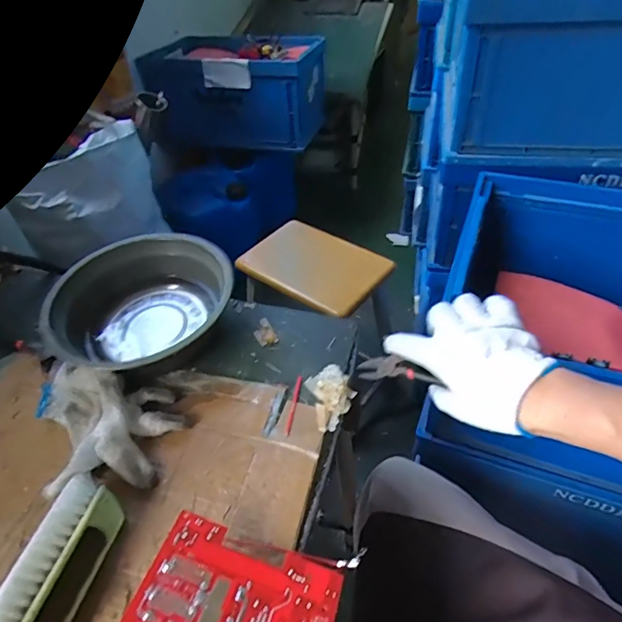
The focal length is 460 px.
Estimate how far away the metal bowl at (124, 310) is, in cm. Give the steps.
Edges: (42, 337), (233, 268)
Actual size ~ 22.1 cm
Size in pixels = sqrt((233 - 42)**2 + (337 - 268)**2) = 203 px
Distance from the camera = focal length * actual size / size in pixels = 460 * 22.1 / 203 = 50.1 cm
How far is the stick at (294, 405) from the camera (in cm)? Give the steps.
Edges: (300, 375), (285, 436)
Actual size ~ 6.1 cm
Size in pixels = sqrt((300 - 285)**2 + (436 - 375)**2) = 63 px
Distance from the camera = focal length * actual size / size in pixels = 460 * 6.1 / 63 = 44.5 cm
